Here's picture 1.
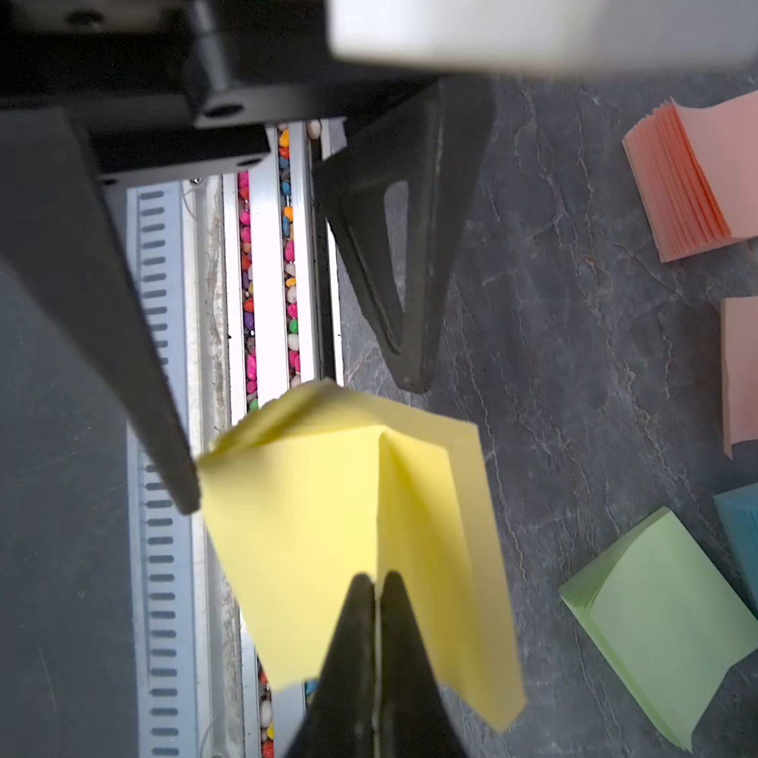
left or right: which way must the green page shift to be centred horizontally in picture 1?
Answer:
left
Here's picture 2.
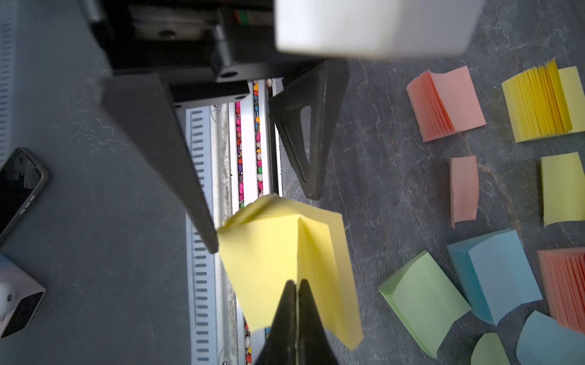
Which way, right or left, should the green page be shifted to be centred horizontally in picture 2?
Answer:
left
